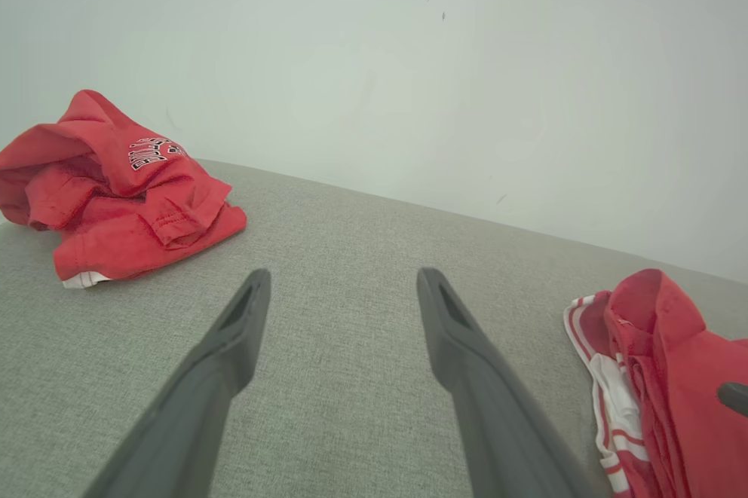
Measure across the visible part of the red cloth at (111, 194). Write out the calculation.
Real size ≈ 12.7 cm
Edge pixels: (48, 124), (171, 262)
Size in pixels = √((171 − 48)² + (262 − 124)²) = 185 px
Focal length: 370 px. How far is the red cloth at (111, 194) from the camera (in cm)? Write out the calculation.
Depth = focal length × real size ÷ size in pixels = 370 × 12.7 ÷ 185 = 25.4 cm
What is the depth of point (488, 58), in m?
0.537
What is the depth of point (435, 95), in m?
0.568
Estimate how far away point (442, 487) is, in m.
0.198
